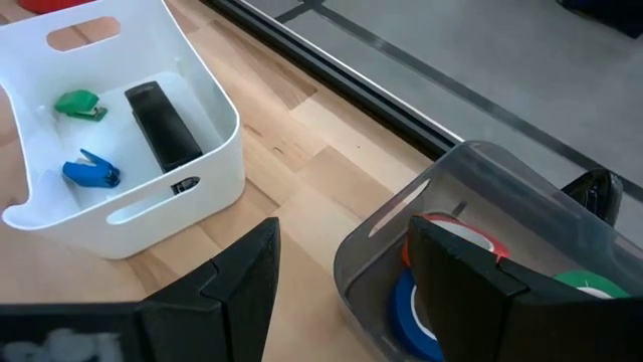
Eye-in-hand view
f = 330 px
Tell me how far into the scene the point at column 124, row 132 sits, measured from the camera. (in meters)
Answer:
~0.296 m
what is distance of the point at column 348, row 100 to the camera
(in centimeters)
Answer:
~33.1 cm
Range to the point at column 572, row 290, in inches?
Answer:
~2.4 in
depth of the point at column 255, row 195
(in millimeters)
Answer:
~272 mm
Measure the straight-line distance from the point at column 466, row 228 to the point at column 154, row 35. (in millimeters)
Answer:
~320 mm
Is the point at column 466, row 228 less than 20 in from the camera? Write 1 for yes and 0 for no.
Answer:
1
